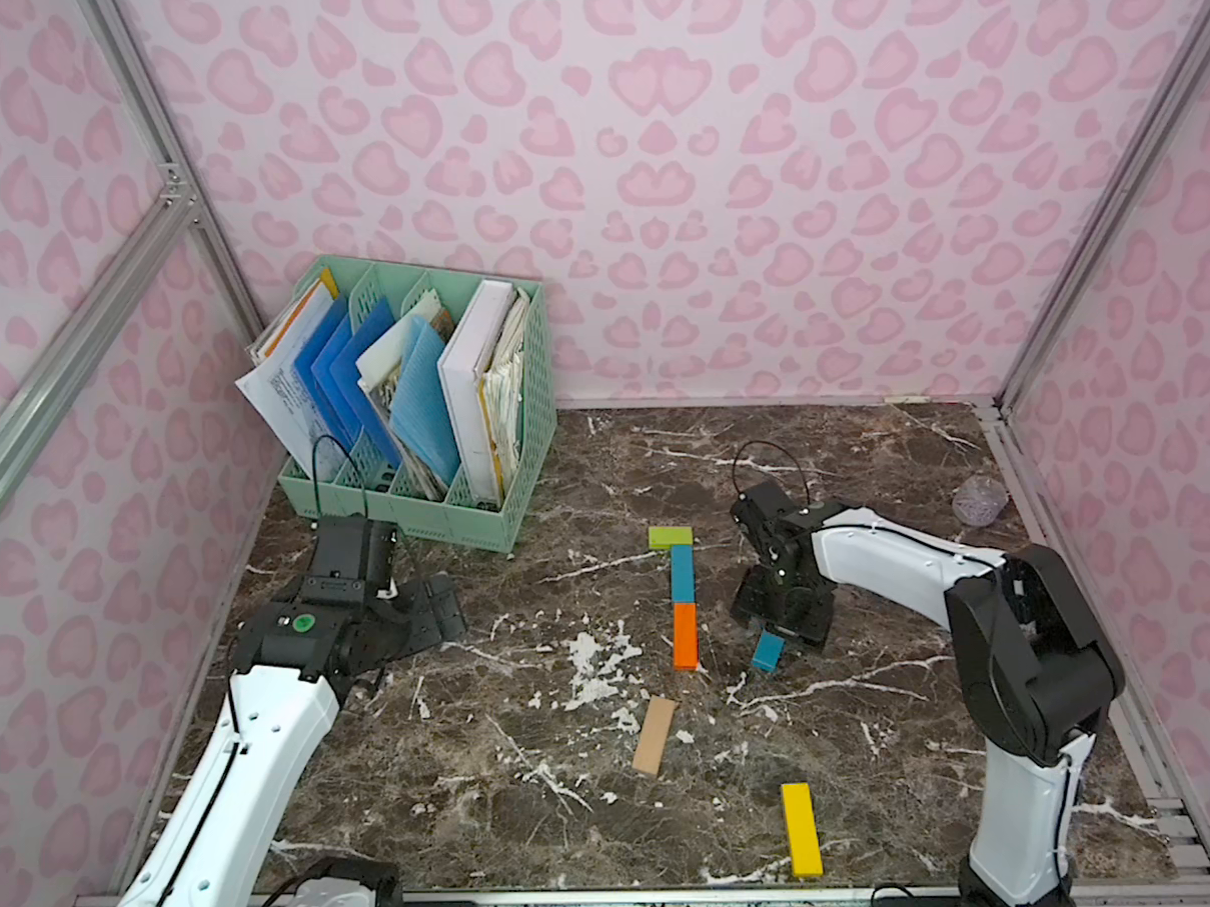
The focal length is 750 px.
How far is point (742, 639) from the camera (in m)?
0.969
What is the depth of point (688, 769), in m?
0.863
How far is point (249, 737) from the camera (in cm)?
47.6
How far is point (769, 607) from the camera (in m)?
0.863
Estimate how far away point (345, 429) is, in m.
1.055
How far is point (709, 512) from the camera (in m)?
1.100
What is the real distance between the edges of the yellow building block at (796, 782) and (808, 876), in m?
0.093
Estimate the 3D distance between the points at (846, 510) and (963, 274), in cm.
57.1
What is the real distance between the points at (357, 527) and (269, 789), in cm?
20.6
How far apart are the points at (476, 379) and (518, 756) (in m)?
0.448
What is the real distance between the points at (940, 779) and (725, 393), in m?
0.662
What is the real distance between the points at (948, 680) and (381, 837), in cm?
69.3
